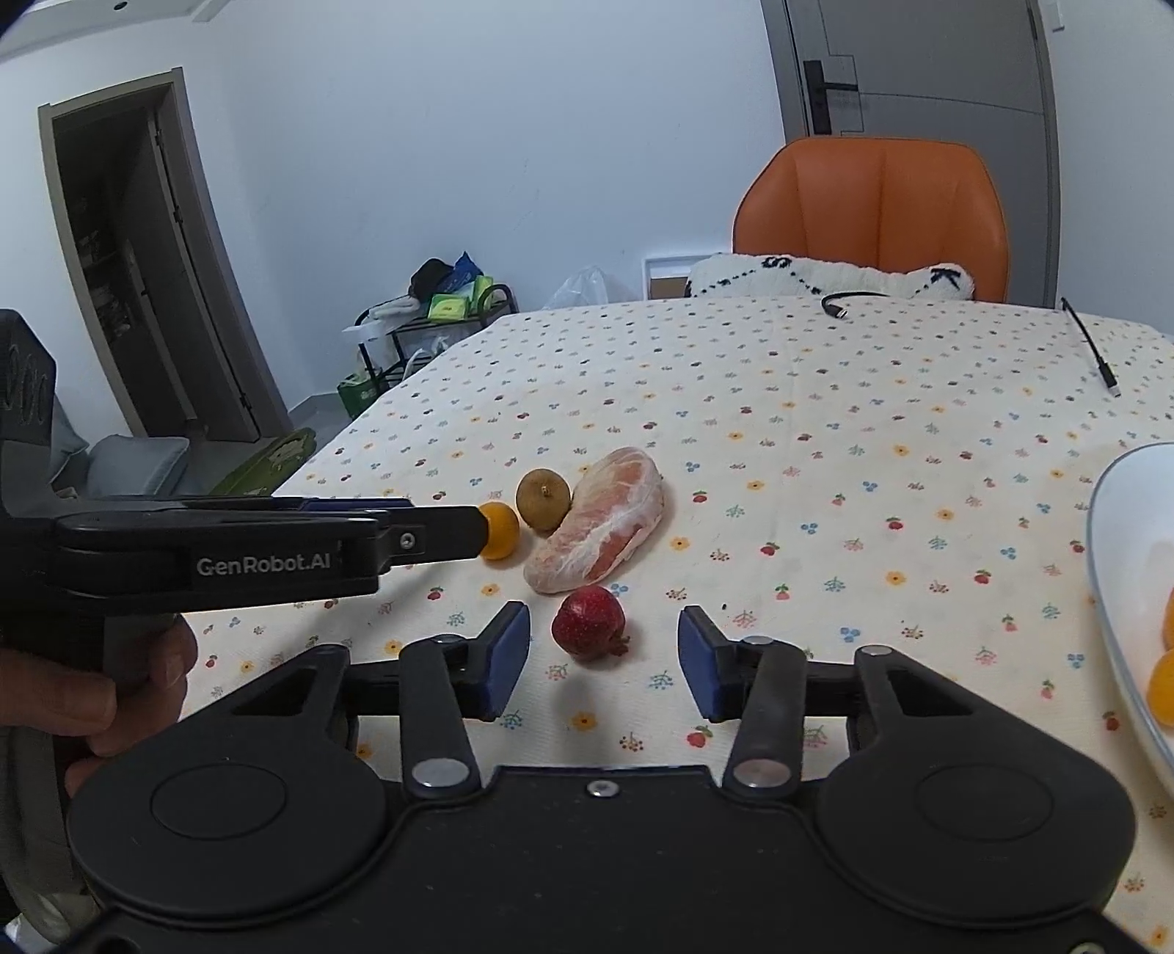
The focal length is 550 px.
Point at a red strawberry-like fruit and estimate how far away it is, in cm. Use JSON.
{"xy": [589, 622], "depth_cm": 17.8}
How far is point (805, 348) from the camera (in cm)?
37.3
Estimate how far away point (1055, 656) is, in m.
0.135
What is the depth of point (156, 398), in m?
2.555
